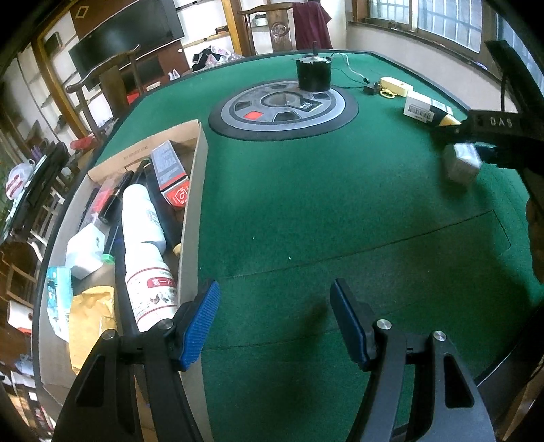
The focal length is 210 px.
Q1. the spot at pixel (226, 92) vs the spot at pixel (373, 241), which is further away
A1. Probably the spot at pixel (226, 92).

Q2. From the camera, how far is the spot at pixel (187, 181)?
A2. It's 16.3 cm away.

Q3. What distance separates the spot at pixel (426, 260) from the camera?
A3. About 12.6 cm.

Q4. So how far away from us is the spot at pixel (245, 234) in this picture?
A4. 15.9 cm, roughly.

